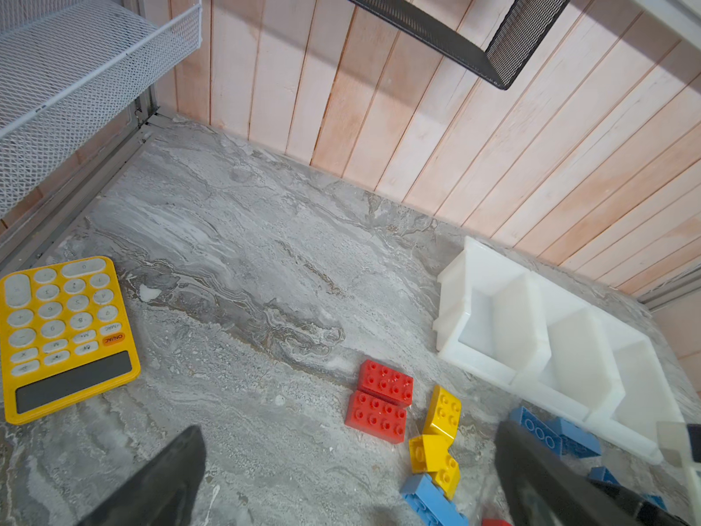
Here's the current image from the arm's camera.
3D distance between the spot at pixel x=623, y=73 and the spot at pixel x=87, y=417 = 0.765m.
point-to-point distance the spot at pixel x=256, y=23–the yellow calculator seen at x=66, y=337 = 0.438m.
farther from lens, the spot at pixel x=256, y=23 or the yellow calculator seen at x=66, y=337 = The spot at pixel x=256, y=23.
depth of the spot at pixel x=427, y=353 = 0.409m.
the spot at pixel x=474, y=294 camera depth = 0.508m.
the spot at pixel x=87, y=417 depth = 0.249m.
distance between the spot at pixel x=427, y=353 and the spot at pixel x=600, y=401 = 0.239m.
measured depth of the spot at pixel x=623, y=73 = 0.446m.
